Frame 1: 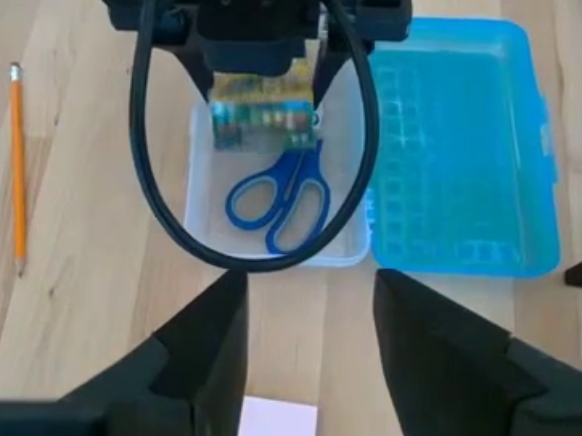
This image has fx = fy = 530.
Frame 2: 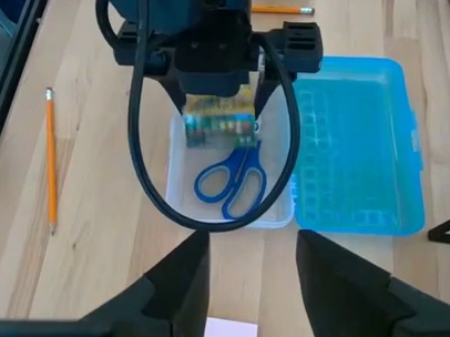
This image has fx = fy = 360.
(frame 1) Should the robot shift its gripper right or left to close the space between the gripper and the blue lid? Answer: right
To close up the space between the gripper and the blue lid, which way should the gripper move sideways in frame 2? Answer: right
